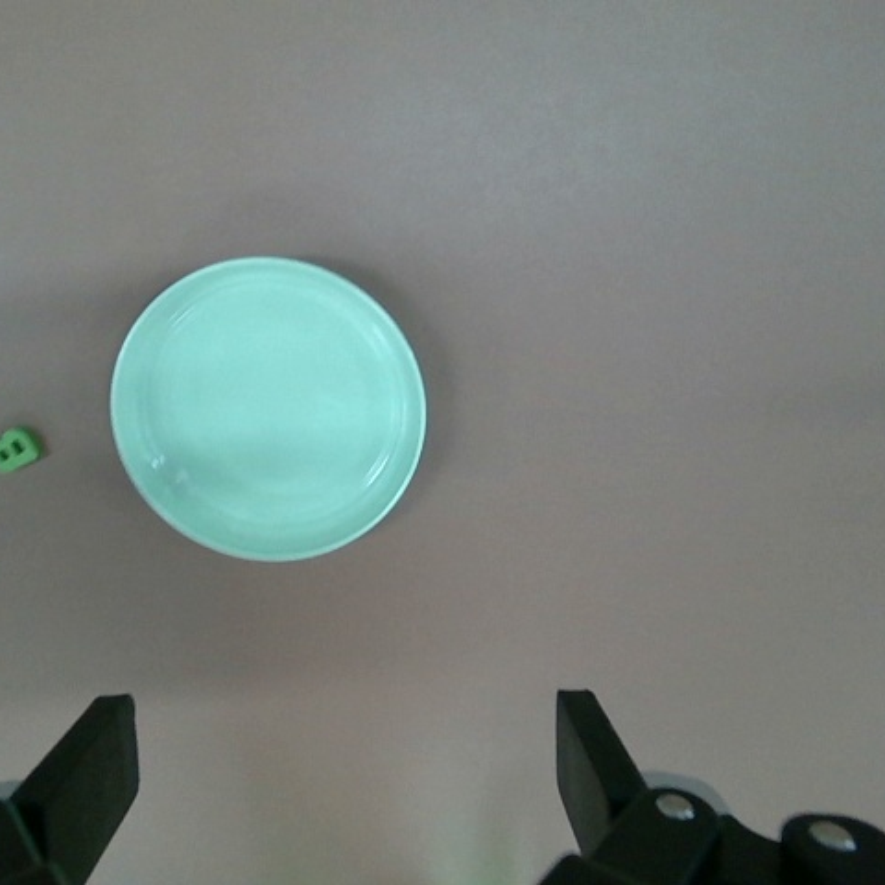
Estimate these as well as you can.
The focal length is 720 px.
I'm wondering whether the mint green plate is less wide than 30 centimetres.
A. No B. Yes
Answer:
B
